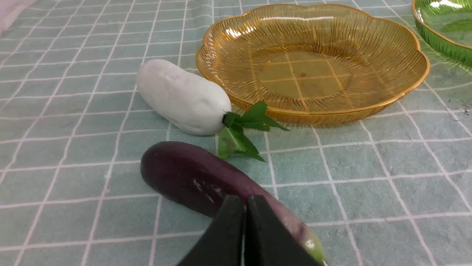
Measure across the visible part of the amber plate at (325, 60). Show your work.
True span ~ 23.7 cm
Edges: (196, 63), (429, 65)
Apparent span = sqrt((429 - 196)**2 + (65 - 63)**2) = 233 px
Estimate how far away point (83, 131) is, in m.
0.340
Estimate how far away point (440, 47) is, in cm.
41.5
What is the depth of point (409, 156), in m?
0.294
